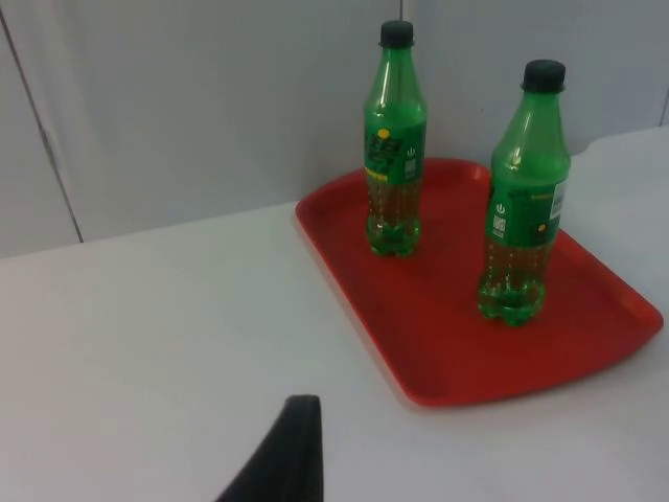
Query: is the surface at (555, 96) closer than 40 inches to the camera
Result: Yes
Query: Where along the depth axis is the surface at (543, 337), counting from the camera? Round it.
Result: It's roughly 58 centimetres from the lens.
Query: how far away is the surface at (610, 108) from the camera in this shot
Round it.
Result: It's about 85 centimetres away.
